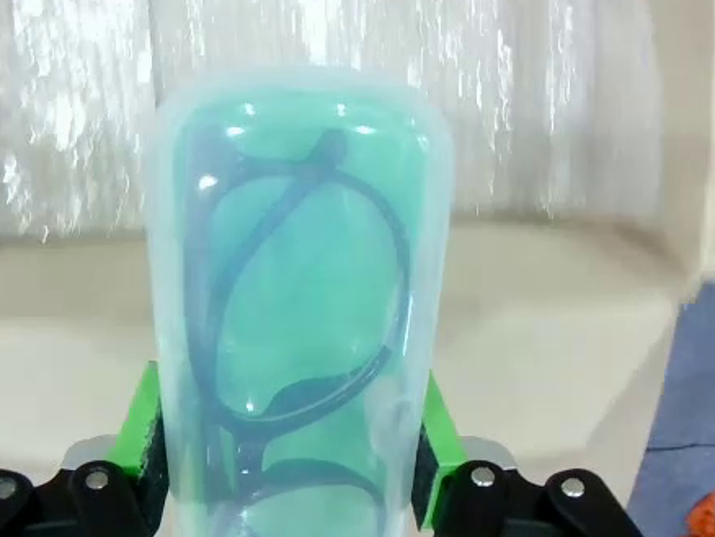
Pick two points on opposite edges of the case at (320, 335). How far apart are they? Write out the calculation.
Physical size ≈ 6.0 cm
Edges: (158, 333), (434, 338)
Size in the image = sqrt((434 - 158)^2 + (338 - 333)^2) = 276 px
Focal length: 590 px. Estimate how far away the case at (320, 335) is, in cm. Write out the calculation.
Depth = focal length * physical size / size in the image = 590 * 6.0 / 276 = 12.8 cm
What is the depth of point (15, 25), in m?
0.260
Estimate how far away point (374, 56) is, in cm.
25.9
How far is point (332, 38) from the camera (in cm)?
25.9
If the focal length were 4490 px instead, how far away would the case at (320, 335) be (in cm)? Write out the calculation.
Depth = focal length * physical size / size in the image = 4490 * 6.0 / 276 = 97.6 cm
